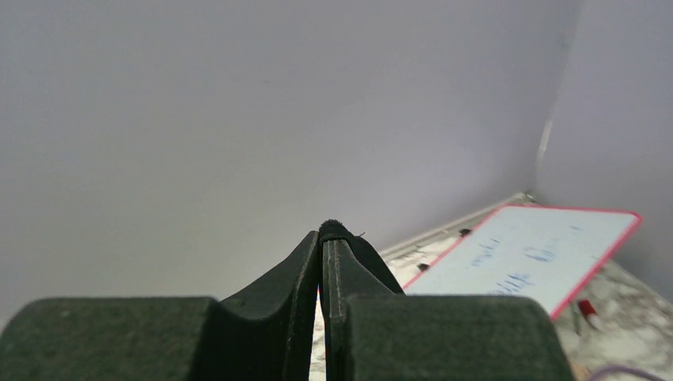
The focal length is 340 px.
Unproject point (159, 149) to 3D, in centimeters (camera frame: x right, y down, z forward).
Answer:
(-27.6, -6.9, 52.2)

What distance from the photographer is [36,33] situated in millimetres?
395

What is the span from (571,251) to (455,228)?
31.2 cm

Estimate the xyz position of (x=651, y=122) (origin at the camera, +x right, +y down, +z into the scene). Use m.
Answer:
(0.573, -0.133, 0.625)

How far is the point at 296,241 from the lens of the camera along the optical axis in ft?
2.484

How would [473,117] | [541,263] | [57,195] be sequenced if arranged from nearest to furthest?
1. [57,195]
2. [541,263]
3. [473,117]

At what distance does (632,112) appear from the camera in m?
0.649

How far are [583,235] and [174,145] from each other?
0.725m

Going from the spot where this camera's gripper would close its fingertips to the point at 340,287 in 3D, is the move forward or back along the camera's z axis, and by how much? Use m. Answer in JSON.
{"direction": "back", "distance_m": 0.065}

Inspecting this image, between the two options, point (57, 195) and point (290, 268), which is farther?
point (57, 195)

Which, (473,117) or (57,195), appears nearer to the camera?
(57,195)

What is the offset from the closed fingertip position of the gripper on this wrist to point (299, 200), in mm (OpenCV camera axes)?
(-73, -7, 542)

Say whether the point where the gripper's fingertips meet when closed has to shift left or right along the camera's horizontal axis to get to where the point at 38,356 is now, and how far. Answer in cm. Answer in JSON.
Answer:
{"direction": "left", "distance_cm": 2.0}

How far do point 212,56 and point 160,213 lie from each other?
11.37 inches

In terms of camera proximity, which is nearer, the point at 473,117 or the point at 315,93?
the point at 315,93

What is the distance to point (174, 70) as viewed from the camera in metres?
0.466

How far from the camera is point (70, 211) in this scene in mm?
533

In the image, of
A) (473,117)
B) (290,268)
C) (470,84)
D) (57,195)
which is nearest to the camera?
(290,268)

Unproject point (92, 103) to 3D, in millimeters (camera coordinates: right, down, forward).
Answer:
(-330, -122, 453)

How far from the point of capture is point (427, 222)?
884 mm

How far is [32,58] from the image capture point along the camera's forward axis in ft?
1.330

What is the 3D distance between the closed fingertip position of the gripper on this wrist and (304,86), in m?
0.443

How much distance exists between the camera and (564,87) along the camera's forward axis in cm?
76.3

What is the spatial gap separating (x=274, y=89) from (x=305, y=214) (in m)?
0.281

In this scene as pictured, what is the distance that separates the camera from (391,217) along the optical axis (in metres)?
0.824

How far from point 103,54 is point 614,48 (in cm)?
84.9

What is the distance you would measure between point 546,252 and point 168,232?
2.284ft
